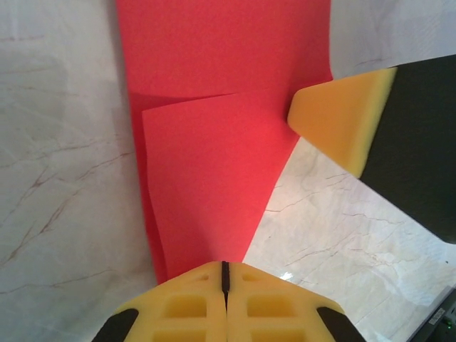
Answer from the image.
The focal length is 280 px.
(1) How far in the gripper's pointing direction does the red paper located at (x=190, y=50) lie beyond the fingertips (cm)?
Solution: 2.5
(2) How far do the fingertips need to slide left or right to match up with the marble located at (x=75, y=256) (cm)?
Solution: left: 4.2
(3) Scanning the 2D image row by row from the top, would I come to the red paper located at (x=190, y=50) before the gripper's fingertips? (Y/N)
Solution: Y
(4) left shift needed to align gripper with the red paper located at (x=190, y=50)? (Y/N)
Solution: Y
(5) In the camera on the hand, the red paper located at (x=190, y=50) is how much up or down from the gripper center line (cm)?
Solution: up: 6.8
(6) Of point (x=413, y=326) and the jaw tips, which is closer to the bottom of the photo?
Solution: point (x=413, y=326)
